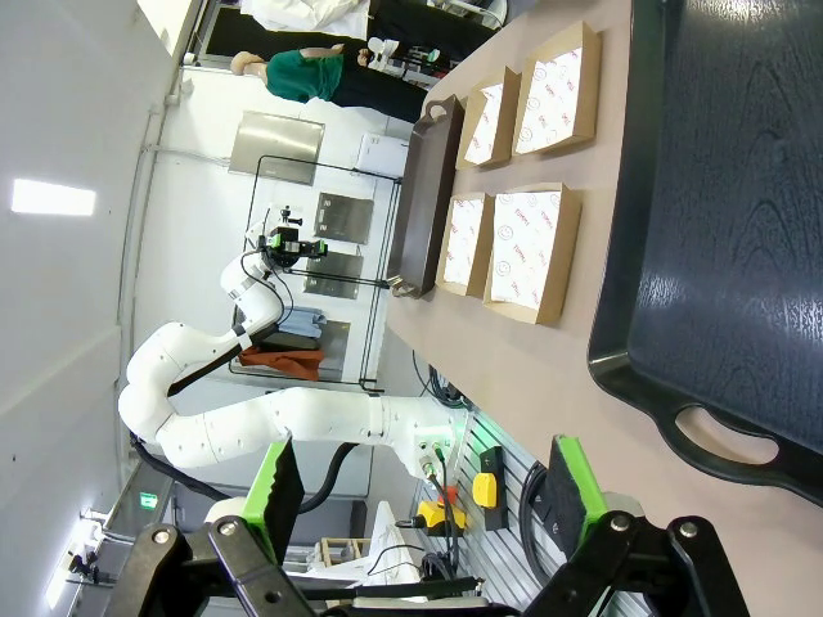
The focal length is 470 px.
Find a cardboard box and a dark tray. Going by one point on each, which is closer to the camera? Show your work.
Cardboard box: pixel (538, 215), depth ≈ 47.8 cm
Dark tray: pixel (710, 318), depth ≈ 27.5 cm
Depths: 27.5 < 47.8
Closer: dark tray
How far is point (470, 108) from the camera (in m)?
0.72
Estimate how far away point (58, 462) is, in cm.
247.2
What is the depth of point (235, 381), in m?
4.20
